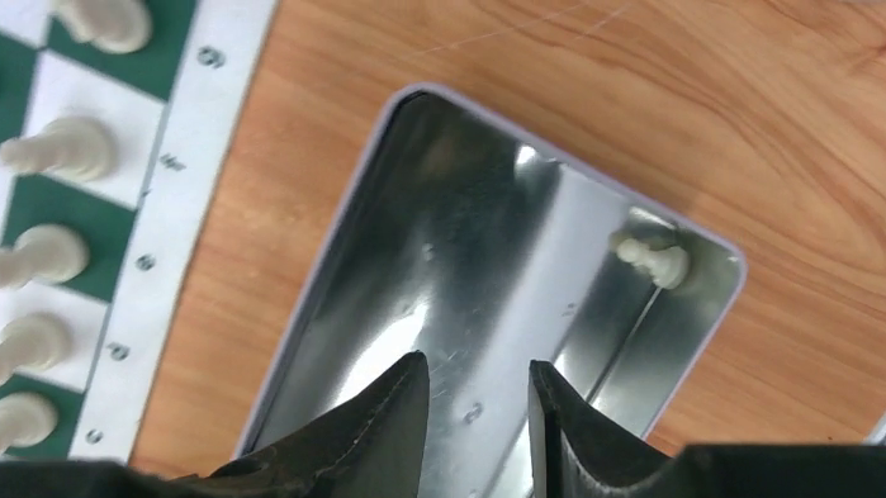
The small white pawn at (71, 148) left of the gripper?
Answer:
yes
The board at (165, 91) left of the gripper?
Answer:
yes
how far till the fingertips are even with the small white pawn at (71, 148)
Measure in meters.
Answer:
0.061 meters
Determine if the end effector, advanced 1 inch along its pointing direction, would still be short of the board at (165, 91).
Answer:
yes
